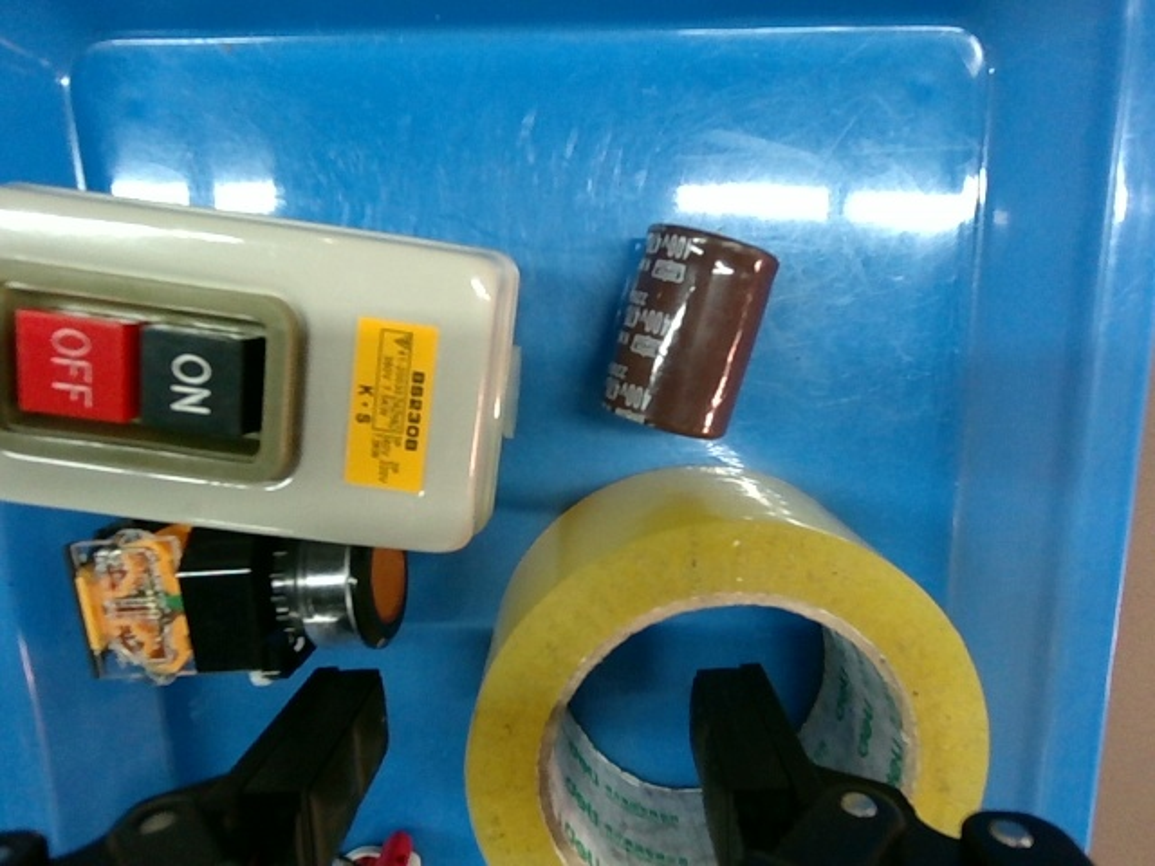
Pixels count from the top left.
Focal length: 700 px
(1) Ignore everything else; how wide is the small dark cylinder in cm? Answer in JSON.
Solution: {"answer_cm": 2.9}
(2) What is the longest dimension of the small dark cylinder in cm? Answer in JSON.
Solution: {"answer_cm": 4.2}
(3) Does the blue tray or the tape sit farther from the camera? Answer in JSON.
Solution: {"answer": "blue tray"}
